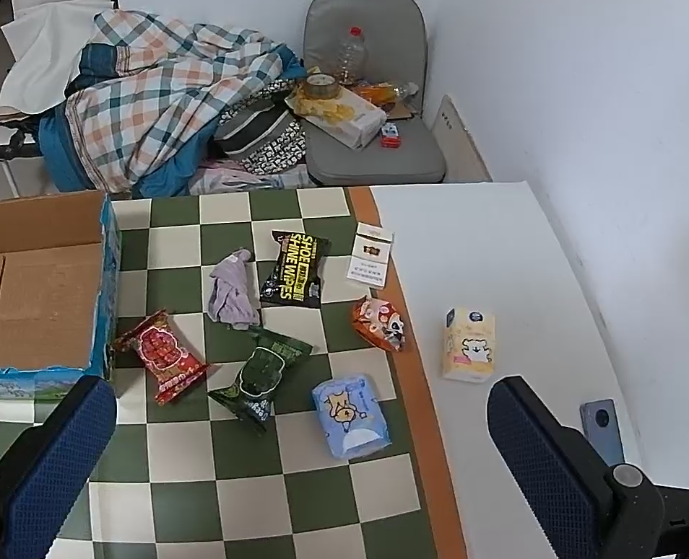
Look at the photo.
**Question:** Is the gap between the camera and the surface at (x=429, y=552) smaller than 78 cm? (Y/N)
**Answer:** Y

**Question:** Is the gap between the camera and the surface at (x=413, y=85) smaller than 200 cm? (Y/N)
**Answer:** Y

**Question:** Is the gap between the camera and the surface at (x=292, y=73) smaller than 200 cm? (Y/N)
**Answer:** Y

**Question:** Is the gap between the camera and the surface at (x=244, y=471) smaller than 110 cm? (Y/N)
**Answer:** Y

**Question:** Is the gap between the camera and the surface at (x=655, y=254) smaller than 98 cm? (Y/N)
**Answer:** Y

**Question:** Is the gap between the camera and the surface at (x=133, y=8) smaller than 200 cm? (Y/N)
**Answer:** Y

